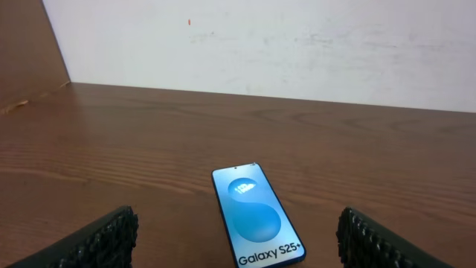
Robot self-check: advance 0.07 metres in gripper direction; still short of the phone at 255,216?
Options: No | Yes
Yes

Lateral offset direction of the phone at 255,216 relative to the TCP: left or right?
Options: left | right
right

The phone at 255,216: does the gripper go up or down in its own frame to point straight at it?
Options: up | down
down

